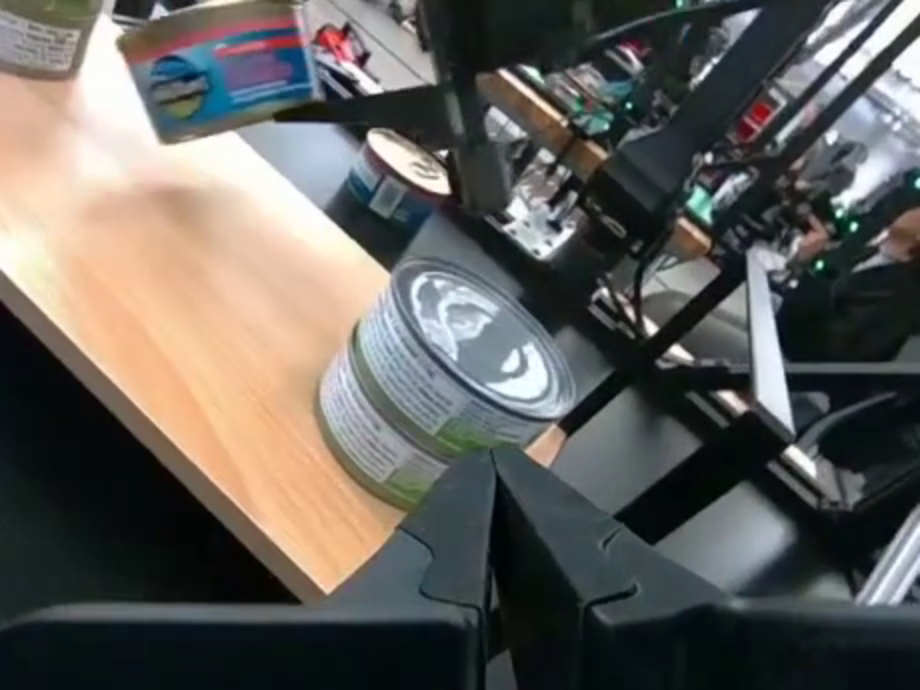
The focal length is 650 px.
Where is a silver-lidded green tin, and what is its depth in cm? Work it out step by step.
Location: (443, 381)
Edges: (384, 292), (533, 441)
Size in pixels = √((533 − 384)² + (441 − 292)²) = 211 px
Actual size ≈ 7.6 cm
Depth = focal length × actual size / size in pixels = 650 × 7.6 / 211 = 23.4 cm
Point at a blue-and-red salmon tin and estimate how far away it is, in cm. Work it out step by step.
Location: (223, 71)
Edges: (137, 87), (308, 44)
Size in pixels = √((308 − 137)² + (87 − 44)²) = 176 px
Actual size ≈ 7.3 cm
Depth = focal length × actual size / size in pixels = 650 × 7.3 / 176 = 27.0 cm
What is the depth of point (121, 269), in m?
0.25
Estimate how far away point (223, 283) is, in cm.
28.4
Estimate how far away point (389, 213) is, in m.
0.55
